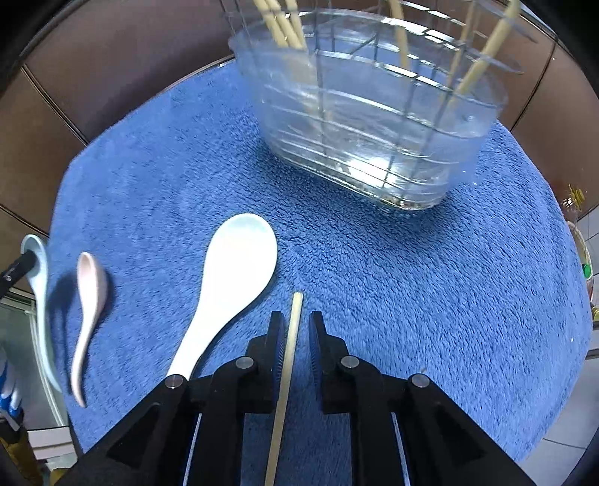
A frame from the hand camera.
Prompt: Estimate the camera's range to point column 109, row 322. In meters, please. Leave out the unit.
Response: 0.135

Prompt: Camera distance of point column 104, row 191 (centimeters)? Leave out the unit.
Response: 18.0

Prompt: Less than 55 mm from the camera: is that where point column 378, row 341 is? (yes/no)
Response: no

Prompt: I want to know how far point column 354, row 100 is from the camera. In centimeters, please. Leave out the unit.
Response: 7.7

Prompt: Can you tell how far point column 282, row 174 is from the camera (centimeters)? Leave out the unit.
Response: 15.8

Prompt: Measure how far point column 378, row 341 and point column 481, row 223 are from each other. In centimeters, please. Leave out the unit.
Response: 12.2

